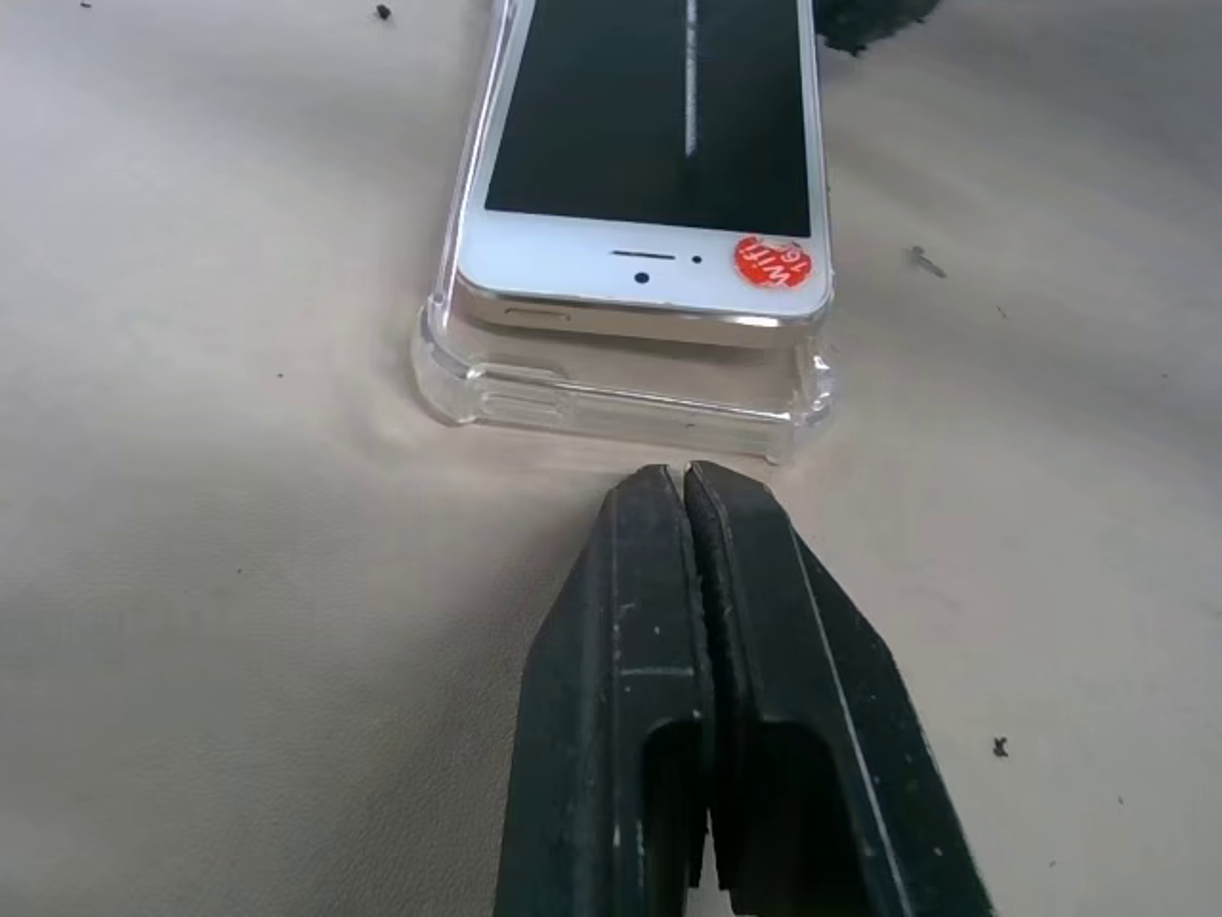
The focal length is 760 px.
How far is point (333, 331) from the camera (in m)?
0.120
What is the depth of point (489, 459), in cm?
11.3
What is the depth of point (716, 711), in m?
0.062
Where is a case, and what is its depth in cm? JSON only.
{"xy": [697, 396], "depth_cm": 10.8}
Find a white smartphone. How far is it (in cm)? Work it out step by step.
Pixel: (646, 199)
Edges: (474, 172), (823, 172)
Apparent size = 823 - 474 = 349 px
True size: about 5.4 cm
Depth = focal length * true size / apparent size = 760 * 5.4 / 349 = 11.8 cm
